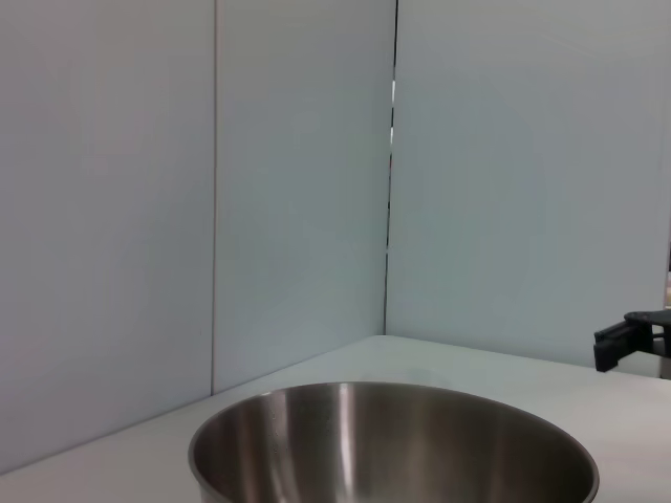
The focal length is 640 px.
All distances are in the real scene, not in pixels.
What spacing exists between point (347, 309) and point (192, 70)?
0.425 metres

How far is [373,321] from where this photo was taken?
1002 millimetres

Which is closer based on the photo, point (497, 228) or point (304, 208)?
point (304, 208)

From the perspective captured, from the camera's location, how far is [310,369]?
31.92 inches

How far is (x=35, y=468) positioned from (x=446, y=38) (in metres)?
0.771

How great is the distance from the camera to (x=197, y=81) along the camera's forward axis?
64.8cm

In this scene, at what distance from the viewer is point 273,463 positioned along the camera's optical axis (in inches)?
16.60

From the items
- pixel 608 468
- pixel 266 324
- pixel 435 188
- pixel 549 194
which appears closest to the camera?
pixel 608 468

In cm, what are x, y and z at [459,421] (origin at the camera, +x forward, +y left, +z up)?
(44.5, -9.1, -11.7)

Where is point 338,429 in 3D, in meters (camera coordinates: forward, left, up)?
(0.455, -0.007, -0.125)

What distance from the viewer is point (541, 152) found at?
87.9cm

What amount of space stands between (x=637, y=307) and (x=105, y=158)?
0.665 metres

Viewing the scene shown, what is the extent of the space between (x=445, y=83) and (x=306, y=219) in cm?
31.7

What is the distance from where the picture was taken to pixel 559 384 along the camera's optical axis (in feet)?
2.555

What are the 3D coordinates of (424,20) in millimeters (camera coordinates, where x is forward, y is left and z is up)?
(967, -144, 352)

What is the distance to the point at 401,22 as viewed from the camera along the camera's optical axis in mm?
989

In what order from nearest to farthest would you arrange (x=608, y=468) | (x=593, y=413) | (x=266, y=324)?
(x=608, y=468), (x=593, y=413), (x=266, y=324)

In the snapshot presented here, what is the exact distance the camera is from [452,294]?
0.967m

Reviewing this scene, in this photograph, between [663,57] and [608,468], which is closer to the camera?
[608,468]

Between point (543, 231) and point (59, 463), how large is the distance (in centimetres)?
66.0

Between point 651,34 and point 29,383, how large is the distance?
0.792 meters

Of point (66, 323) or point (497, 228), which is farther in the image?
point (497, 228)

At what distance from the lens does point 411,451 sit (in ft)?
1.485
